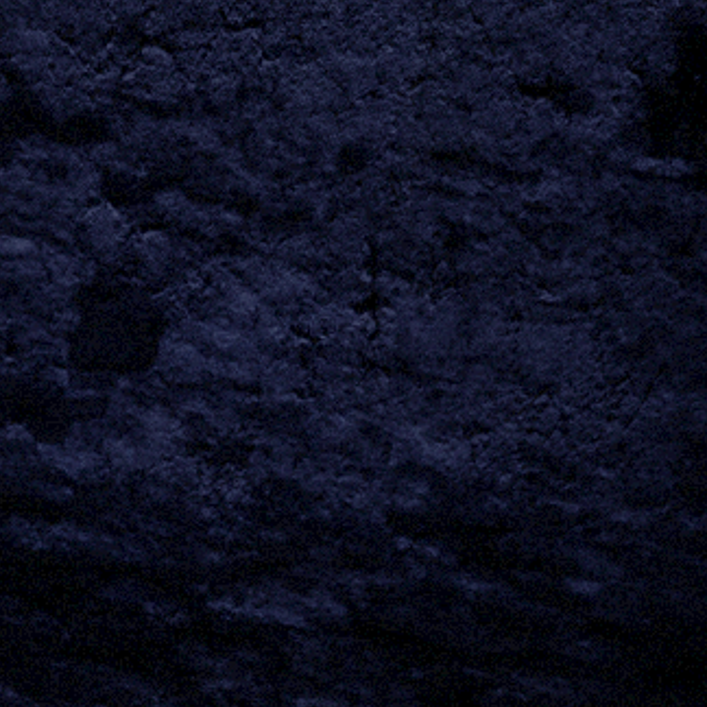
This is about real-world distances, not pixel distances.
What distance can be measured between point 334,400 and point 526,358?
483 millimetres

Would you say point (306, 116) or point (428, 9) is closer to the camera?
point (428, 9)

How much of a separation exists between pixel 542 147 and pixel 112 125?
3.18 ft

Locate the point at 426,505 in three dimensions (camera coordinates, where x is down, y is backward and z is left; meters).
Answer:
(0.38, -1.80, -0.20)

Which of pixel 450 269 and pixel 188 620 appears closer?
pixel 450 269

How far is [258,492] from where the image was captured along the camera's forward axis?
6.16 ft

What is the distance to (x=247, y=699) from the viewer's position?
209 centimetres

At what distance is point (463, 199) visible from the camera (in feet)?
5.07

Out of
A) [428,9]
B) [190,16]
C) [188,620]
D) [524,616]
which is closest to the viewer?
[428,9]

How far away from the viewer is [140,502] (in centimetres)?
195

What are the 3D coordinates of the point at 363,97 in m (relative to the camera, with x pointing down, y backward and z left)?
(-0.57, -1.52, -0.03)

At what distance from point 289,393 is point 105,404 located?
18.4 inches

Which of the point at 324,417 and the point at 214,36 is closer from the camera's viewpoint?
the point at 214,36

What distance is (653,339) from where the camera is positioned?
1.56 metres

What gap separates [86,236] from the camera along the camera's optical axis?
1.74m

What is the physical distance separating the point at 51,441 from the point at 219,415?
0.45 m

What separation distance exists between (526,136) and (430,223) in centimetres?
29

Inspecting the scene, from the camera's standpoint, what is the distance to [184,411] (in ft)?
6.04

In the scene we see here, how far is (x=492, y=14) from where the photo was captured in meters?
1.42

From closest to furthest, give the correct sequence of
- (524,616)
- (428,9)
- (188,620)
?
(428,9)
(524,616)
(188,620)

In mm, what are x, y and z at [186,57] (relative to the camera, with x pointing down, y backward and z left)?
(-655, -1569, 354)

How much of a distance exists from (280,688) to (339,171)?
1430 millimetres

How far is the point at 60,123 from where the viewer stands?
1.67 m
